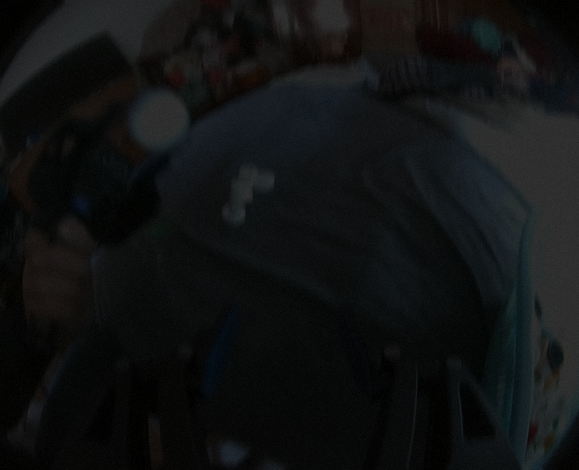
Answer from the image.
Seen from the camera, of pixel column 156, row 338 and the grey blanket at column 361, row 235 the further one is the grey blanket at column 361, row 235.
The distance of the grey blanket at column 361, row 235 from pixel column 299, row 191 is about 110 millimetres.
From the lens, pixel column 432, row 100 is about 453 millimetres away.
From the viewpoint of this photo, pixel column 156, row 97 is 102 millimetres away.
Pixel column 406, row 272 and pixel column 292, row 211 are 150 millimetres apart.
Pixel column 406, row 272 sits 201 millimetres from the camera.
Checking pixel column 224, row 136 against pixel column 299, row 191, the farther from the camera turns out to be pixel column 224, row 136.
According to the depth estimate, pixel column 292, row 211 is 271 millimetres from the camera.
